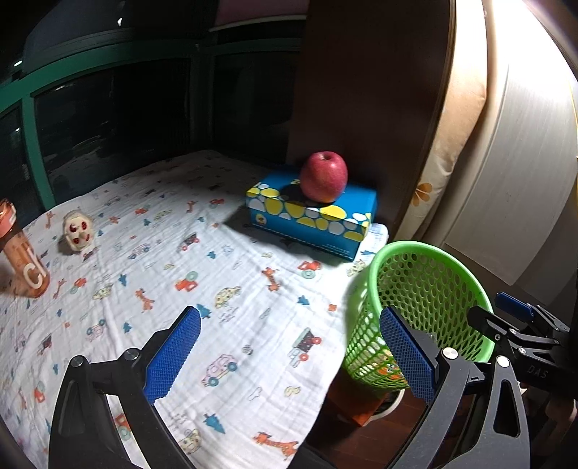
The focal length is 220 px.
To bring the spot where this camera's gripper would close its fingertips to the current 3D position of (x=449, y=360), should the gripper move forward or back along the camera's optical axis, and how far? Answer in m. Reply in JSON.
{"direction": "back", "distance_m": 0.072}

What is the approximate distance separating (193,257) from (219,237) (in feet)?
0.227

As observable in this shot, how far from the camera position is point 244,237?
0.427m

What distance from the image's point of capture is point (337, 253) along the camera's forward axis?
0.399m

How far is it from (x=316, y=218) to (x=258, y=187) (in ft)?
0.427

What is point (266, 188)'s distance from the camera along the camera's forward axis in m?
0.407

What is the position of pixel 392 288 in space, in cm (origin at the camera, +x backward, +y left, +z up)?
(-43.5, -22.2, -9.2)

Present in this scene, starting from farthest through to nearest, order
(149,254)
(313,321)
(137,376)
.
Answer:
(149,254) → (313,321) → (137,376)

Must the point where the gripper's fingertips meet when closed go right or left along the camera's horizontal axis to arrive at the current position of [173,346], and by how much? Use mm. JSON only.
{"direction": "left", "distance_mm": 49}

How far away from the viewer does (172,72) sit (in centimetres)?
50.2

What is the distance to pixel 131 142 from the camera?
1.731 feet

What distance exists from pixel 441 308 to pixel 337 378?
0.979 feet

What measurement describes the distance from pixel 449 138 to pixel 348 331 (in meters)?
0.650

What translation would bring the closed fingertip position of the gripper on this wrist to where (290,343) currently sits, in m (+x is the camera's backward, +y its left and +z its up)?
(-0.142, -0.003, -0.095)

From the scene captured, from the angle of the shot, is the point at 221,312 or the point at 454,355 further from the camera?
the point at 221,312

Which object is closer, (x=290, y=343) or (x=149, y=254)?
(x=290, y=343)

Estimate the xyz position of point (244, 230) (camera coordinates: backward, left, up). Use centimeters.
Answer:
(-44.1, 8.9, 3.0)

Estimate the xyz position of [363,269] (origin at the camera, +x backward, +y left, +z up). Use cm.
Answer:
(-37.3, -13.2, -4.2)

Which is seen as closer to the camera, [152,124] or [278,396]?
[278,396]

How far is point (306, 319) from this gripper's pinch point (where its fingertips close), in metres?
0.187

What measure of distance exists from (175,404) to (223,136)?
83.9cm

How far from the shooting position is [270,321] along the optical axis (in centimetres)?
29.7

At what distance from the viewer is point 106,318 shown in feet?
0.824

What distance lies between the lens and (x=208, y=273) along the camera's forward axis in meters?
0.352

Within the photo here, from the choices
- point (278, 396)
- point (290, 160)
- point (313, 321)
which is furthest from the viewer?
point (290, 160)

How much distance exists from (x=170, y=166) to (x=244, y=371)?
0.667 metres

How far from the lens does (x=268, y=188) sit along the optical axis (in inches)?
16.05
